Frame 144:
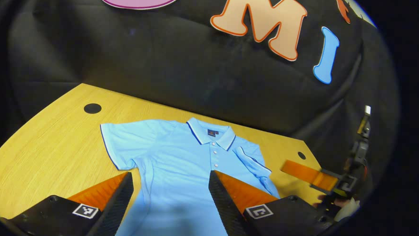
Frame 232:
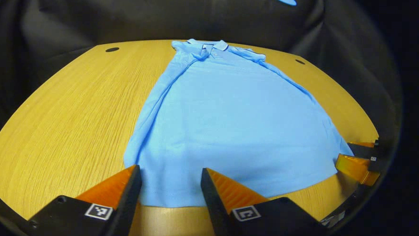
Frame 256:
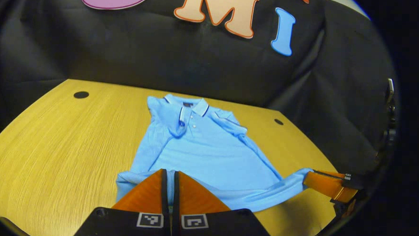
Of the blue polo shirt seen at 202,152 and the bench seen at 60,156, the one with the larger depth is the blue polo shirt.
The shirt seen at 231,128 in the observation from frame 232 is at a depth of 19.7cm.
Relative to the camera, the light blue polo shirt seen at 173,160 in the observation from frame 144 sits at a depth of 30.5cm.
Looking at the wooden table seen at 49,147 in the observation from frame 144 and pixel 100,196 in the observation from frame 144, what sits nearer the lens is pixel 100,196 in the observation from frame 144.
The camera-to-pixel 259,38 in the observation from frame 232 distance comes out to 62.5cm.
